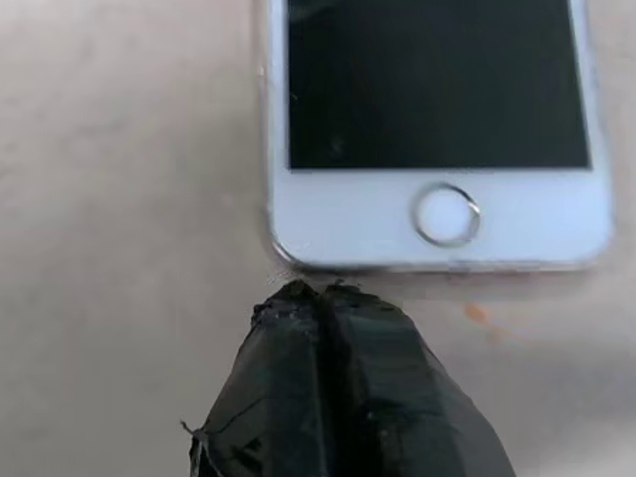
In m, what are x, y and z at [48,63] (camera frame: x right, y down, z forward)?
(-0.053, -0.035, 0.107)

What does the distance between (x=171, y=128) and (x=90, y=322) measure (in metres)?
0.040

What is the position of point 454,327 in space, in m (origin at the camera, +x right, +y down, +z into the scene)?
(0.025, 0.016, 0.104)

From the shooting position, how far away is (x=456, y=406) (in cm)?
6.5

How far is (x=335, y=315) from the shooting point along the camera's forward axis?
8.3cm

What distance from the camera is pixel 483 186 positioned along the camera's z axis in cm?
10.7

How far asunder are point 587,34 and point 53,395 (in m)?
0.121

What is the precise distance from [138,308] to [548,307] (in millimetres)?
75

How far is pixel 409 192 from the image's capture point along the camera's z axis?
0.339 feet

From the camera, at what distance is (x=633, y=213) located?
110mm

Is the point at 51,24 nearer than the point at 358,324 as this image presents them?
No

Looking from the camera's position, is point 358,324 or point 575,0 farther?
point 575,0

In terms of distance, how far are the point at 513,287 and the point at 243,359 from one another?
0.055m

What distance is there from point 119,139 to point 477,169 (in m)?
0.067

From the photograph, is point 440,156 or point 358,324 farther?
point 440,156

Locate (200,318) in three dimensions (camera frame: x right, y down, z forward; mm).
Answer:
(-21, 15, 100)

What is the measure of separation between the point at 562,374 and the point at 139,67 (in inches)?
3.86

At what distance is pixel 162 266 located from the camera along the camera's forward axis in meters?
0.102

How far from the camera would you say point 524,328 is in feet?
0.346

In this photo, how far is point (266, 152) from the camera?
10.6 cm

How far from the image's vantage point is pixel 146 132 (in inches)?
4.16
